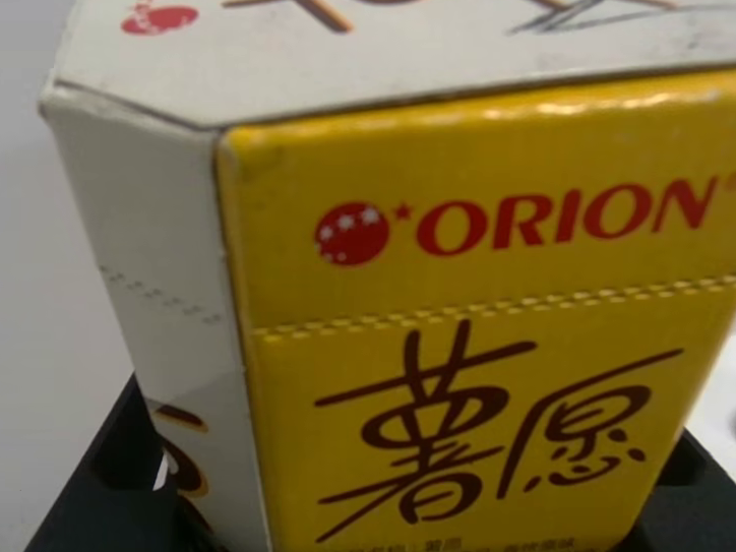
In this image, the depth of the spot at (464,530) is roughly 70 mm.
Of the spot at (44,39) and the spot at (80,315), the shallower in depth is the spot at (44,39).
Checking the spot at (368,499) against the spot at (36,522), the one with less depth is the spot at (368,499).
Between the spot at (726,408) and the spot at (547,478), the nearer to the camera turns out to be the spot at (547,478).
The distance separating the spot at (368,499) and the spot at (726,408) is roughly 434 mm.
